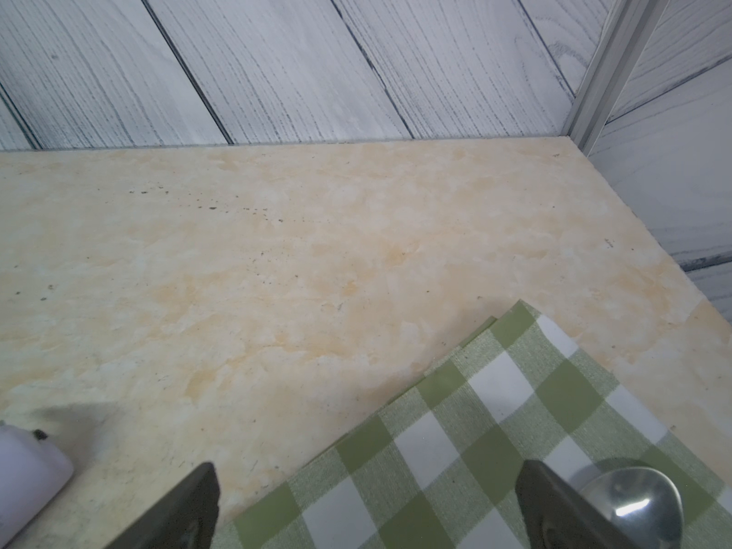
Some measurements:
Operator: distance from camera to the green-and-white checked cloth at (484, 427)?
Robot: ~143 mm
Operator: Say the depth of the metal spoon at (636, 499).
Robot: ~118 mm
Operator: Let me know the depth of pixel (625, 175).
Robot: ~324 mm
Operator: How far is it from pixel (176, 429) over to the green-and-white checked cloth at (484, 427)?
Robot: ~163 mm
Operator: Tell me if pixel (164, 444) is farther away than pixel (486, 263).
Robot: no
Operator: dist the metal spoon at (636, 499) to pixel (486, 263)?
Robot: ~151 mm
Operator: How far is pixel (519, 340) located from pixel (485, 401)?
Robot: ~39 mm
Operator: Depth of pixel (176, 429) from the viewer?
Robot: ~166 mm
